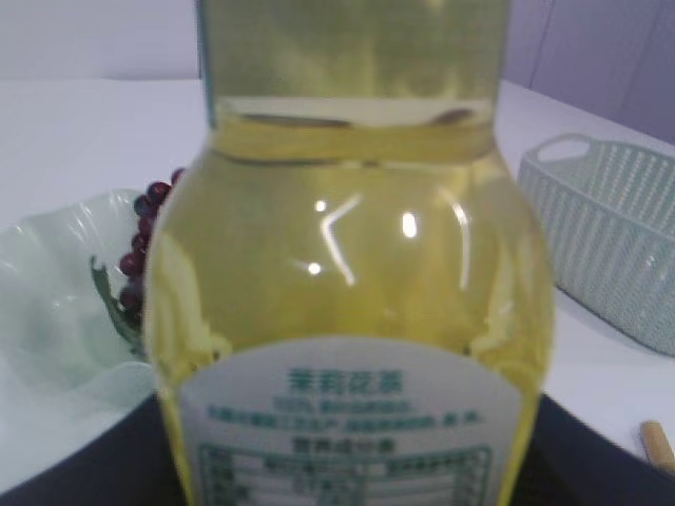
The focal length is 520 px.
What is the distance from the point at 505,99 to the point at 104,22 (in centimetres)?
68.8

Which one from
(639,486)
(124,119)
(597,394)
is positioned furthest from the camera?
(124,119)

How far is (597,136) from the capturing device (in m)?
0.79

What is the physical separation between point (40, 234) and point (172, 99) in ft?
1.60

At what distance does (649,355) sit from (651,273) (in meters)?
0.07

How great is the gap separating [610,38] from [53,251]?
1.20 metres

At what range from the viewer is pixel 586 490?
0.210ft

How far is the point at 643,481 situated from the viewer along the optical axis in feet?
0.22

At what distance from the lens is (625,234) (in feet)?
1.18

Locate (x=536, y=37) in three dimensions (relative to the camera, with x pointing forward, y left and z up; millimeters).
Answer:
(1100, -415, 416)

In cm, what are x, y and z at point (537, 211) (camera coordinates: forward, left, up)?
(41.7, -15.9, 1.9)

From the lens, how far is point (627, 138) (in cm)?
79.1

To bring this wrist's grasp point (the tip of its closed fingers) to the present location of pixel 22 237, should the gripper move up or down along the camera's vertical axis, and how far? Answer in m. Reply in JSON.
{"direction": "up", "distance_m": 0.030}

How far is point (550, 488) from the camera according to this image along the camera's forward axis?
0.07 m

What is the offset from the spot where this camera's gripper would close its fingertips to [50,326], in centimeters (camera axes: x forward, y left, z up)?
(22.7, 19.4, -2.9)

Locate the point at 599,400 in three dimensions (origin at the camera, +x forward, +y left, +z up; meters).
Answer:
(0.336, -0.167, -0.106)

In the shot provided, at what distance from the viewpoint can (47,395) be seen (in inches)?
12.09

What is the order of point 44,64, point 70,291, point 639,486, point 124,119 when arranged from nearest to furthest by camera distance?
1. point 639,486
2. point 70,291
3. point 124,119
4. point 44,64

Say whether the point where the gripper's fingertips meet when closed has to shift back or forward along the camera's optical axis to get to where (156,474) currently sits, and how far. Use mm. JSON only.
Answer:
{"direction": "back", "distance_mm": 53}

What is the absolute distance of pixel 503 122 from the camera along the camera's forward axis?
0.83 metres

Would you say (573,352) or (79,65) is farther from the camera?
(79,65)

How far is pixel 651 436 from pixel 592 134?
607 millimetres

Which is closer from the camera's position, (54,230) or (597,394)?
(597,394)

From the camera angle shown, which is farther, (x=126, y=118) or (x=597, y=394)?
(x=126, y=118)

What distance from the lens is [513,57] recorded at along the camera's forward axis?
1.11 m

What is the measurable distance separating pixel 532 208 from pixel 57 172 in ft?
1.57

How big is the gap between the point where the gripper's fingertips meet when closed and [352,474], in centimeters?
5.5
